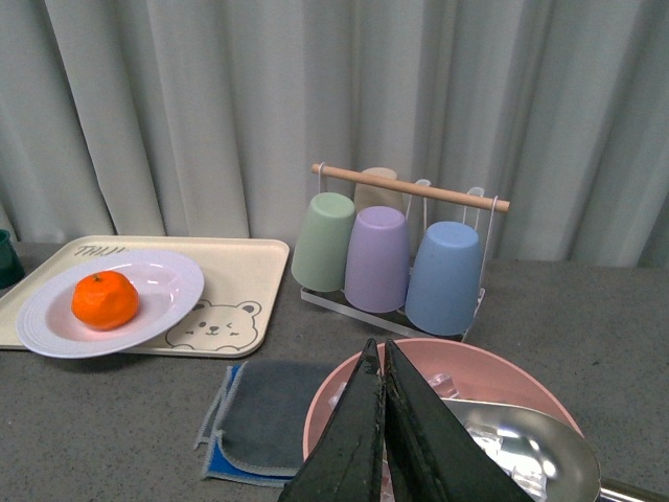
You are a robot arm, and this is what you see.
Question: how far is the point at (58,87) from the point at (412,190) in real life
Use mm. Number only.
Answer: 524

Question: Judging from the image, how far is the point at (502,69) from the point at (540,443)? Use mm. Number only.
Answer: 468

Question: Between the point at (58,87) and the point at (412,190), which is at greater depth?
Answer: point at (58,87)

